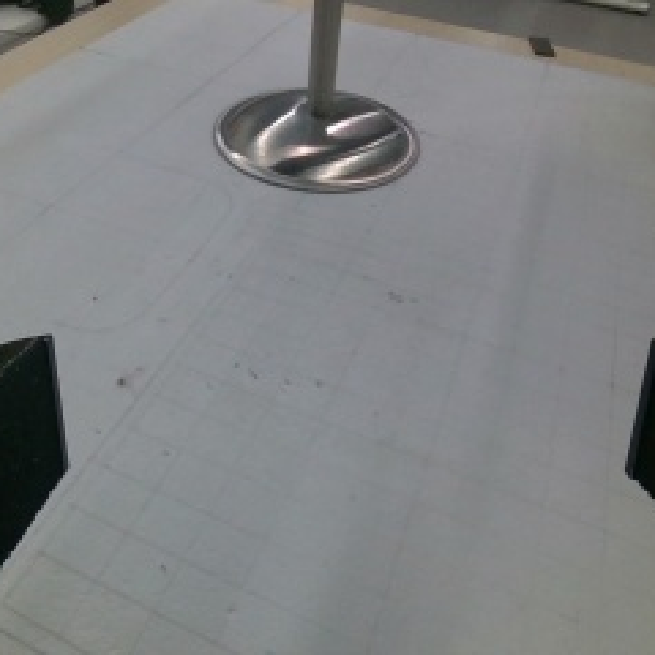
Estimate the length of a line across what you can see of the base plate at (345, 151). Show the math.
Actual size ≈ 14.2 cm
Opposite edges: (216, 140), (416, 140)
Size in pixels = 416 - 216 = 200 px
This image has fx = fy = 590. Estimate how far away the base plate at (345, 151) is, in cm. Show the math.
Depth = focal length · actual size / size in pixels = 590 · 14.2 / 200 = 41.9 cm
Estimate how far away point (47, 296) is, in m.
0.303
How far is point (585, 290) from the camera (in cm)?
32.8
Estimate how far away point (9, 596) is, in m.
0.201
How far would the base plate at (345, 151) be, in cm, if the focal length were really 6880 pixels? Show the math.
Depth = focal length · actual size / size in pixels = 6880 · 14.2 / 200 = 488.5 cm
